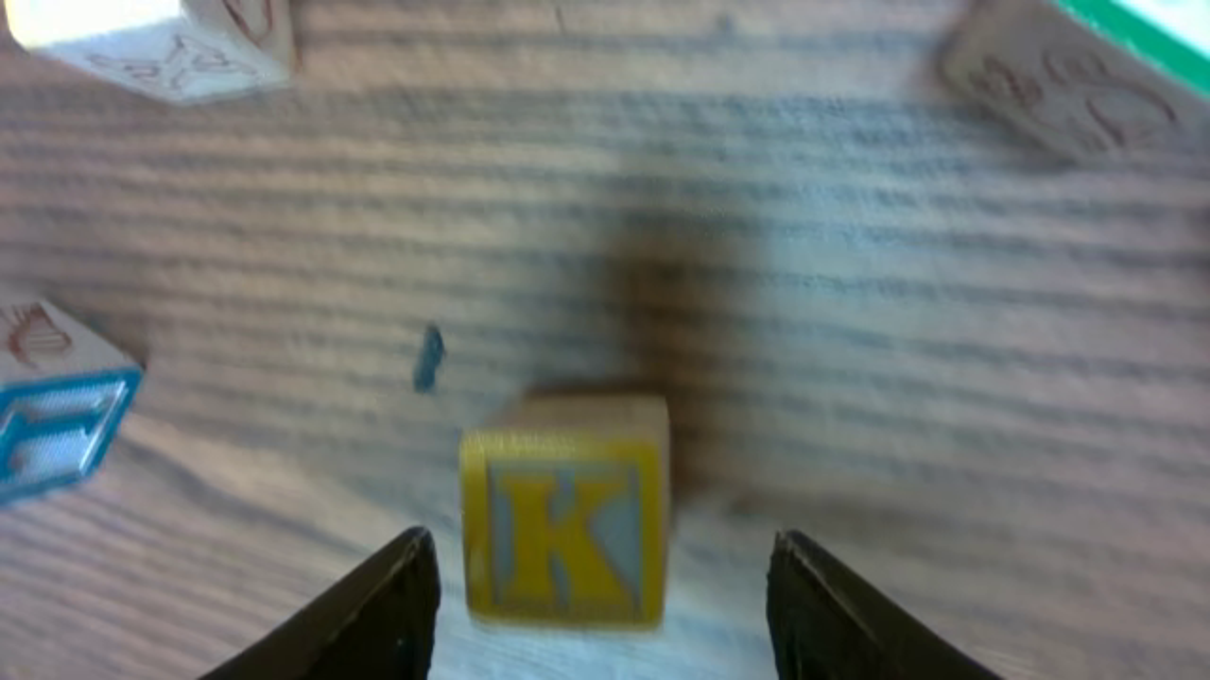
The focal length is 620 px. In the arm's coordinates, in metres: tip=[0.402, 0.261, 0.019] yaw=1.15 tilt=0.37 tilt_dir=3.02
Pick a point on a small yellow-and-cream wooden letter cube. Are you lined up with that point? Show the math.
Small yellow-and-cream wooden letter cube: at (564, 463)
Where the gripper would land: (598, 562)
Offset right in the image ≈ -0.005 m
Offset up in the image ≈ 0.018 m
Image right, in the arm's axes = (cos(yaw), sin(yaw)) = (cos(1.15), sin(1.15)) = (0.408, 0.913)
Image up, in the arm's axes = (-sin(yaw), cos(yaw)) = (-0.913, 0.408)
Move = offset right * image right + offset up * image up = -0.005 * (0.408, 0.913) + 0.018 * (-0.913, 0.408) = (-0.018, 0.003) m
Target = tip + move = (0.402, 0.261) + (-0.018, 0.003) = (0.384, 0.264) m
Distance to move = sqrt((-0.018)^2 + 0.003^2) = 0.018 m
Lined up (within 0.02 m)? 0.018 < 0.02, so yes
